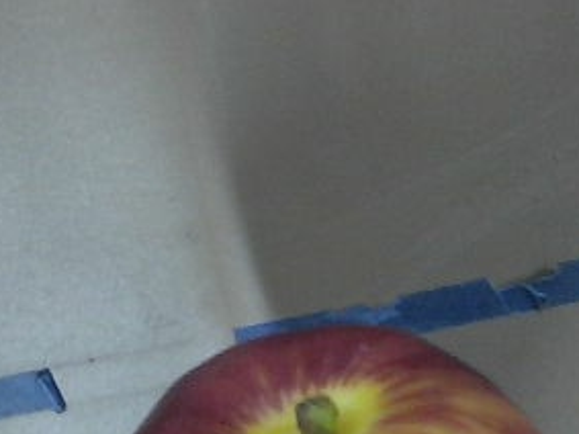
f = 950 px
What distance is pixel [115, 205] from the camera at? Around 21cm
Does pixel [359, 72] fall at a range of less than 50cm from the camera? Yes
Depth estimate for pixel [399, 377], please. Around 16cm
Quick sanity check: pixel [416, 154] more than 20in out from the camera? No
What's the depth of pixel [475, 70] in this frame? Around 20cm
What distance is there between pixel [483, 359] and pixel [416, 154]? Around 5cm
